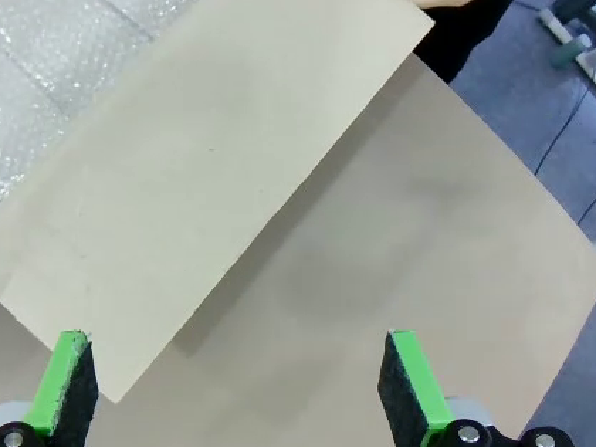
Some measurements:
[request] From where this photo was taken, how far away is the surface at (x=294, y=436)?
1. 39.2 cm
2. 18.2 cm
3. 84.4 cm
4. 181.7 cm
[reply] 1
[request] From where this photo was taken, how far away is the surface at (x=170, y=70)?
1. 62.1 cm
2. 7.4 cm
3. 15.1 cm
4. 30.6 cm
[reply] 4
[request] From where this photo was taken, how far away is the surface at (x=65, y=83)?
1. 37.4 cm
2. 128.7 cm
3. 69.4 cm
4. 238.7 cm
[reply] 1
